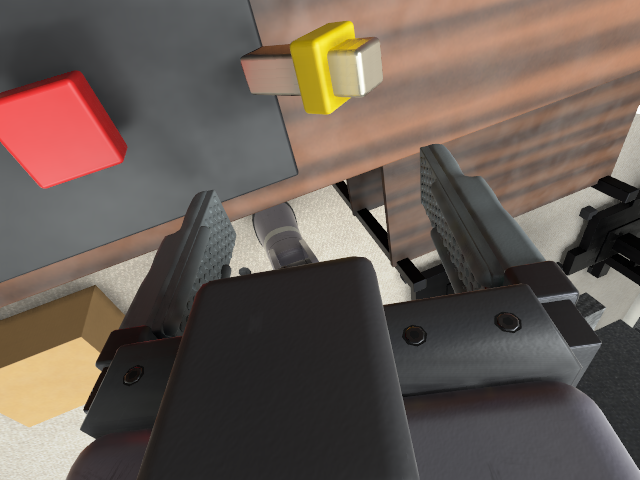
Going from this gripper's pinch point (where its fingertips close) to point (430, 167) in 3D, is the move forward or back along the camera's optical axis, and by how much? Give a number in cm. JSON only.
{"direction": "back", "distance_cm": 2.7}

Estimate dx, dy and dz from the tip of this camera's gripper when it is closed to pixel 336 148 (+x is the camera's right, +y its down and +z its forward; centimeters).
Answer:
(1.4, -5.6, 13.0)

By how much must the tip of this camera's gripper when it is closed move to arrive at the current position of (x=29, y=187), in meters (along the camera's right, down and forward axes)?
(-0.136, -0.003, 0.001)

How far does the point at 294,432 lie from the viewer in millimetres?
38

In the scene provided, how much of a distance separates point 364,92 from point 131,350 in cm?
10.0

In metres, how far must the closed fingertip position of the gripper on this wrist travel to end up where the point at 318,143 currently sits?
0.14

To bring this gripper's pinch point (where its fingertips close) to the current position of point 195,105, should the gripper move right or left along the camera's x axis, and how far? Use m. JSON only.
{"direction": "left", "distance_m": 0.059}

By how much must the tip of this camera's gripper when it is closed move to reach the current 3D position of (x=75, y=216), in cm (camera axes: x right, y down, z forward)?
(-12.4, 0.9, 1.6)

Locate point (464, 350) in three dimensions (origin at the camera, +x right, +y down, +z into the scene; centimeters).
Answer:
(2.7, 2.1, 6.3)

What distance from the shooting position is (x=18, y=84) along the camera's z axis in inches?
5.35

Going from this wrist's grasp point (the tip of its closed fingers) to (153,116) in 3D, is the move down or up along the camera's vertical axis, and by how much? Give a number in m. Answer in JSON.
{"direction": "up", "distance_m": 0.036}

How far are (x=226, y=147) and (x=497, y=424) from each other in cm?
16.5

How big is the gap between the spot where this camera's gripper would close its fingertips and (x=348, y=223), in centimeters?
116.4

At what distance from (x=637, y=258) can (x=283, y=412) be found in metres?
2.43

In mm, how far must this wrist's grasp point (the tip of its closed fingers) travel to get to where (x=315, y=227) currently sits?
1118

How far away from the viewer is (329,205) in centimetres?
123.6

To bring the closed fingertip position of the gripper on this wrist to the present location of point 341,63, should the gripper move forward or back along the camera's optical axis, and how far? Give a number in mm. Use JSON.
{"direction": "back", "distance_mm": 49}

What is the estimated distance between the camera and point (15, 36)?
0.13 m

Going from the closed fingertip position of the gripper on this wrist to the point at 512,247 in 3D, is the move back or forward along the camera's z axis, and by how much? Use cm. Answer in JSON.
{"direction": "back", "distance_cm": 6.6}

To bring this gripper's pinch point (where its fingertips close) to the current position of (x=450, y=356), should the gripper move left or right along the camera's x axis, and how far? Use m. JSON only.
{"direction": "right", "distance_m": 0.024}
